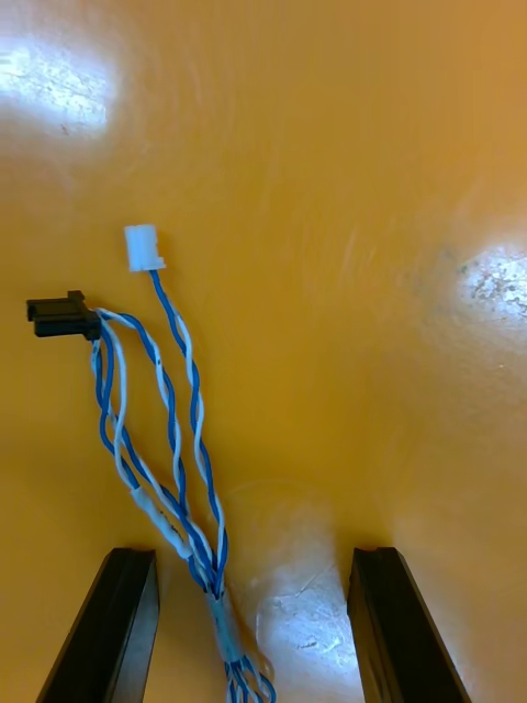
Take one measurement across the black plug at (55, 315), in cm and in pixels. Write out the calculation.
True size: about 1.2 cm
Edge pixels: (27, 315), (97, 315)
Apparent size = 97 - 27 = 70 px
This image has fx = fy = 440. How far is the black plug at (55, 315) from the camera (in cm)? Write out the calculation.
Depth = focal length * true size / apparent size = 440 * 1.2 / 70 = 7.5 cm
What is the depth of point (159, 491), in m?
0.096
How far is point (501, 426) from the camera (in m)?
0.094
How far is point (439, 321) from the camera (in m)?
0.089
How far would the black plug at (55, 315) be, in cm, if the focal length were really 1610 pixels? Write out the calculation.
Depth = focal length * true size / apparent size = 1610 * 1.2 / 70 = 27.6 cm
